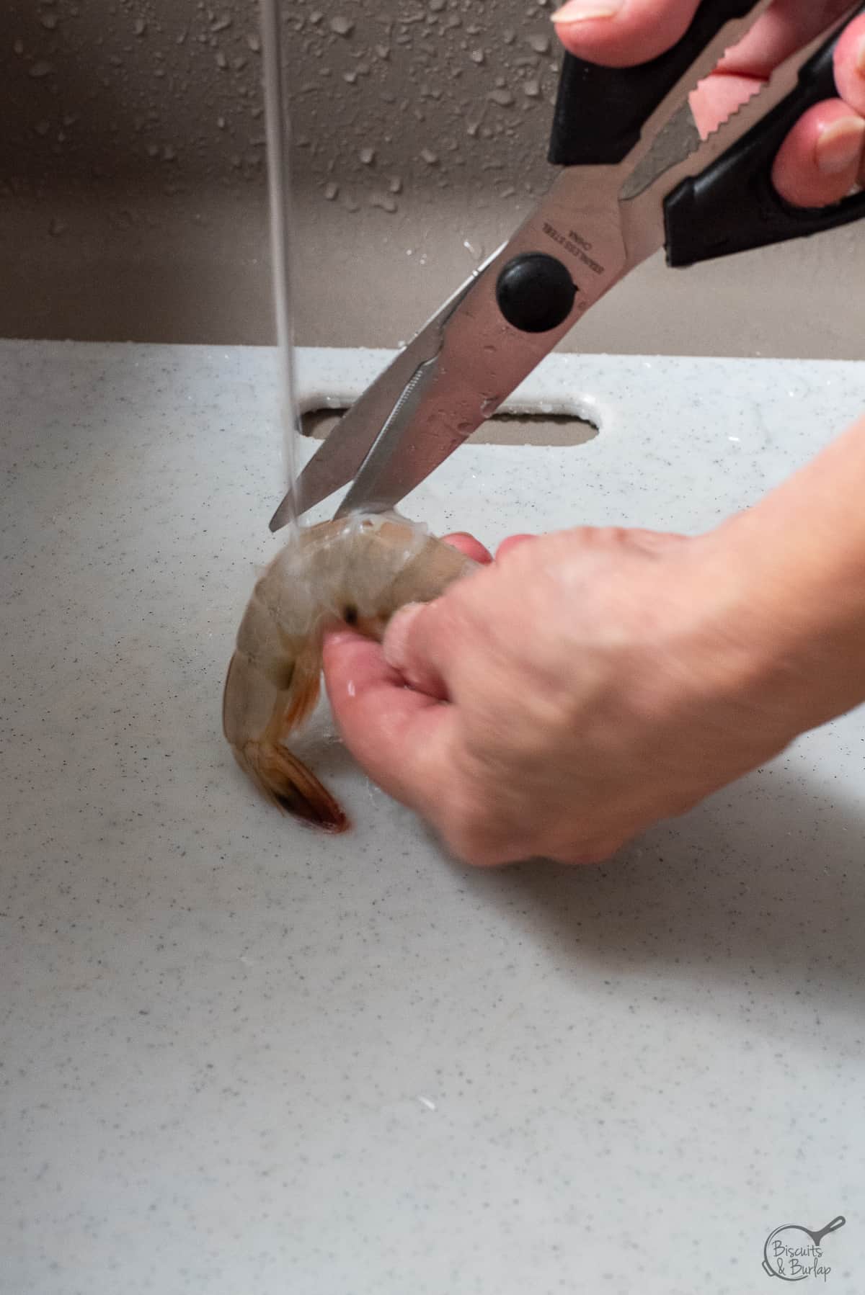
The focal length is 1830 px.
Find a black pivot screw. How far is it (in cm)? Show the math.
Pixel: (535, 292)
Edges: (522, 253), (546, 332)
Span in the image = √((546 - 522)² + (332 - 253)²) = 83 px
Real span ≈ 2.0 cm
Distance = focal length × real span / span in the image = 1830 × 2.0 / 83 = 44.1 cm
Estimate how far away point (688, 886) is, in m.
0.454
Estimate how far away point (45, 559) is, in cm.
52.6
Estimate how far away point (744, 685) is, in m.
0.365
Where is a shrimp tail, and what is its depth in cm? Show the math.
Pixel: (267, 732)
Edges: (245, 653), (310, 825)
Span in the image = √((310 - 245)² + (825 - 653)²) = 184 px
Real span ≈ 4.7 cm
Distance = focal length × real span / span in the image = 1830 × 4.7 / 184 = 46.7 cm
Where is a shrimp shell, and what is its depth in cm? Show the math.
Pixel: (297, 631)
Edges: (248, 773), (386, 514)
Span in the image = √((386 - 248)² + (773 - 514)²) = 293 px
Real span ≈ 7.6 cm
Distance = focal length × real span / span in the image = 1830 × 7.6 / 293 = 47.5 cm
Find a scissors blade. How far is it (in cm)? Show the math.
Pixel: (493, 339)
Edges: (342, 513), (626, 171)
Span in the image = √((626 - 342)² + (513 - 171)²) = 445 px
Real span ≈ 11.2 cm
Distance = focal length × real span / span in the image = 1830 × 11.2 / 445 = 46.1 cm
